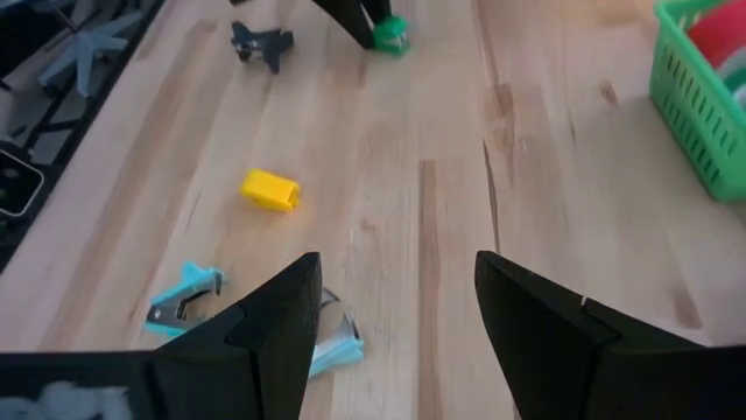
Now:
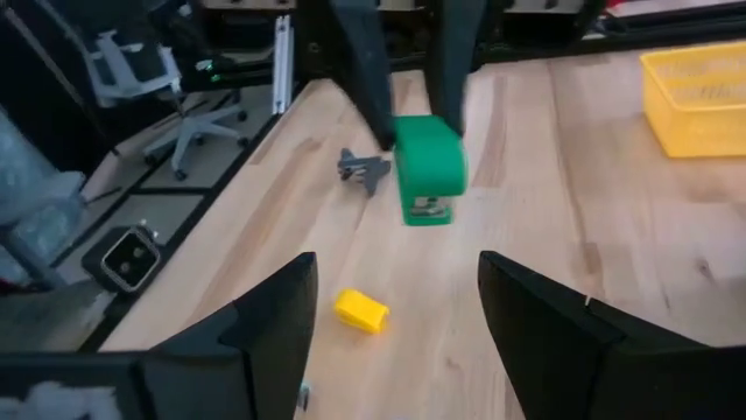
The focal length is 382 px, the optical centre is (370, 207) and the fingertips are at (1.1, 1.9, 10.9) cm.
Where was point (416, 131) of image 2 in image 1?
out of view
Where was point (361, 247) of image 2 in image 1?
[269, 128]
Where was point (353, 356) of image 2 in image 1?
[268, 235]
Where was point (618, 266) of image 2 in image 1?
[527, 102]
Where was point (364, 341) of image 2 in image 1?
[277, 219]
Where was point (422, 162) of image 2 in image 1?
out of view
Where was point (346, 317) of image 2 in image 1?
[258, 200]
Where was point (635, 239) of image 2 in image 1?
[546, 73]
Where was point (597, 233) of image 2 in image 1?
[509, 74]
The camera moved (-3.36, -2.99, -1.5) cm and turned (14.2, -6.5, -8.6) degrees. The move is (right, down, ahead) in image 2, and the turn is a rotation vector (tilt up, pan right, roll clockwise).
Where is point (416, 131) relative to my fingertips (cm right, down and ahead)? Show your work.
Match in image 1: out of view, so can't triangulate
Depth: about 11.8 cm
Right of the camera = (x - centre x) * depth / focal length = (416 - 370) * 11.8 / 382 = 1.4 cm
Down from the camera = (y - centre y) * depth / focal length = (131 - 207) * 11.8 / 382 = -2.3 cm
Offset = (right, down, depth) - fingertips = (1.4, -2.3, 11.8) - (1.1, 1.9, 10.9) = (0.3, -4.2, 0.9) cm
Between the fingers? no
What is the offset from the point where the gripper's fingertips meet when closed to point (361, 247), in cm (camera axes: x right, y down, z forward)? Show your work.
Match in image 1: (269, 128)
Lens distortion: small
With the camera's turn undone = (269, 128) rotated by (-14.2, 6.5, 8.6) degrees = (321, 214)
Disparity in x = 321 - 361 = -40 px
Pixels from centre = 321 - 370 = -49 px
Depth = (focal length * move right - pixels from centre * move ahead) / disparity = (382 * (-3.36) - (-49) * (-1.5)) / (-40) = (-1283.52 - 73.5) / (-40) = -1357.02 / (-40) = 33.9 cm
Right of the camera = (x - centre x) * depth / focal length = (361 - 370) * 33.9 / 382 = -0.8 cm
Down from the camera = (y - centre y) * depth / focal length = (247 - 207) * 33.9 / 382 = 3.5 cm
Offset = (right, down, depth) - fingertips = (-0.8, 3.5, 33.9) - (1.1, 1.9, 10.9) = (-1.9, 1.6, 23.0) cm
Between the fingers? no
